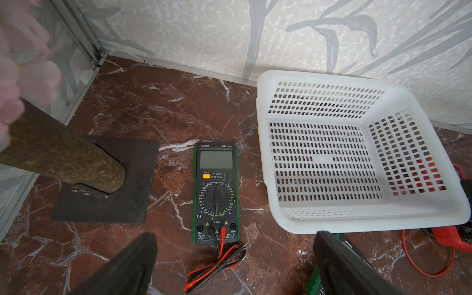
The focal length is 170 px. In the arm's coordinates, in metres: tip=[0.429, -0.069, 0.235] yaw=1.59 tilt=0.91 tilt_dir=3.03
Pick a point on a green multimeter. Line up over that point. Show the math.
Green multimeter: at (216, 193)
Where the gripper would land: (215, 232)
Gap right in the picture ≈ 0.000 m
Gap up in the picture ≈ 0.058 m
Picture right, in the arm's axes = (cos(yaw), sin(yaw)) = (cos(1.59), sin(1.59)) = (-0.019, 1.000)
Picture up, in the arm's axes = (-sin(yaw), cos(yaw)) = (-1.000, -0.019)
Move = gap right * picture right + gap up * picture up = 0.000 * (-0.019, 1.000) + 0.058 * (-1.000, -0.019) = (-0.058, -0.001) m
New position = tip + move = (0.429, -0.069) + (-0.058, -0.001) = (0.371, -0.070) m
Distance to move = sqrt((-0.058)^2 + (-0.001)^2) = 0.058 m
Lined up before the move (within 0.02 m)? 0.058 >= 0.02, so no
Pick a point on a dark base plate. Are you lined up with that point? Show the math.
Dark base plate: at (137, 180)
Where the gripper would land: (215, 232)
Gap right in the picture ≈ -0.145 m
Gap up in the picture ≈ 0.082 m
Picture right, in the arm's axes = (cos(yaw), sin(yaw)) = (cos(1.59), sin(1.59)) = (-0.019, 1.000)
Picture up, in the arm's axes = (-sin(yaw), cos(yaw)) = (-1.000, -0.019)
Move = gap right * picture right + gap up * picture up = -0.145 * (-0.019, 1.000) + 0.082 * (-1.000, -0.019) = (-0.079, -0.147) m
New position = tip + move = (0.429, -0.069) + (-0.079, -0.147) = (0.350, -0.216) m
Distance to move = sqrt((-0.079)^2 + (-0.147)^2) = 0.167 m
Lined up (within 0.02 m)? 0.167 >= 0.02, so no
